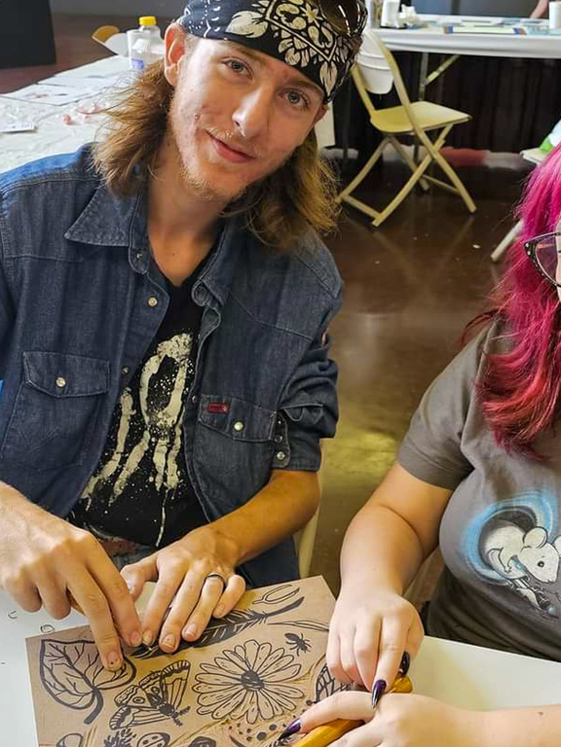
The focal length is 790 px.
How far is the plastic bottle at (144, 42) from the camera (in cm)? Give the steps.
Edges: (140, 17), (144, 70)
Physical size ≈ 20.3 cm
Size in pixels = sqrt((144 - 140)^2 + (70 - 17)^2) = 53 px
Distance from the camera = focal length * physical size / size in pixels = 790 * 20.3 / 53 = 302.6 cm
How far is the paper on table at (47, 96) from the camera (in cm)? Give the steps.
Edges: (0, 97), (95, 91)
Physical size ≈ 37.4 cm
Size in pixels = sqrt((95 - 0)^2 + (97 - 91)^2) = 95 px
Distance from the camera = focal length * physical size / size in pixels = 790 * 37.4 / 95 = 311.0 cm
